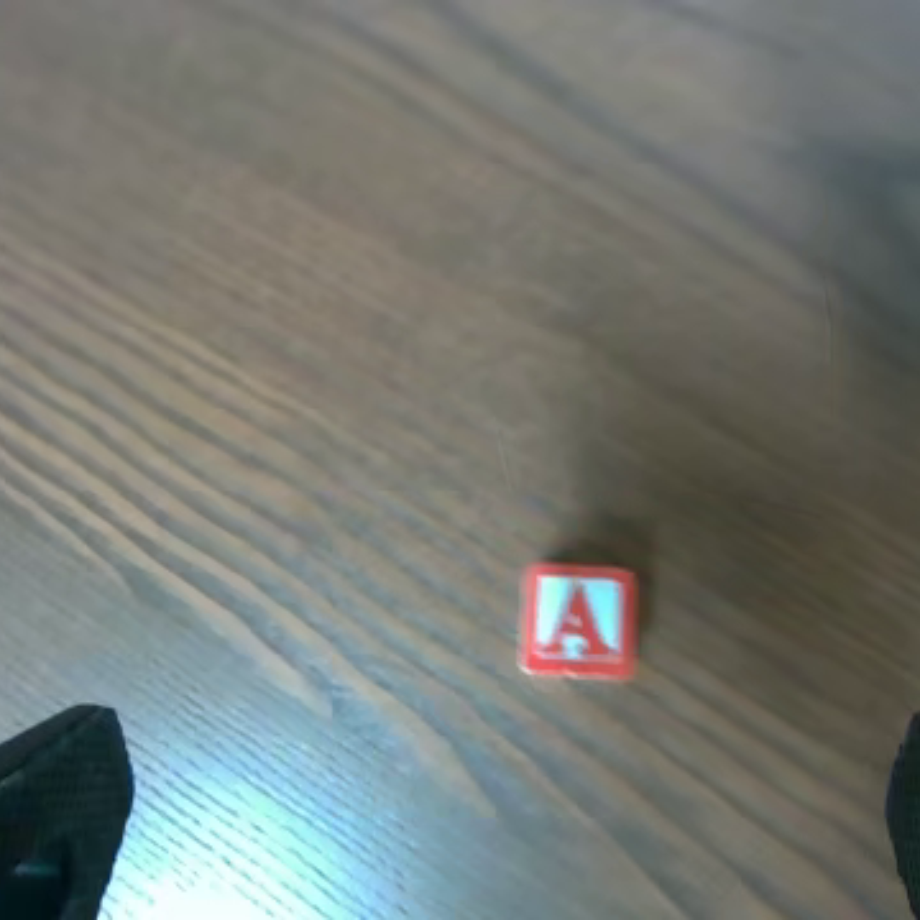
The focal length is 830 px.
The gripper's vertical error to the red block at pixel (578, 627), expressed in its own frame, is 2.7 inches down.
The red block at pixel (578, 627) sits 5.3 inches from the gripper's fingertips.
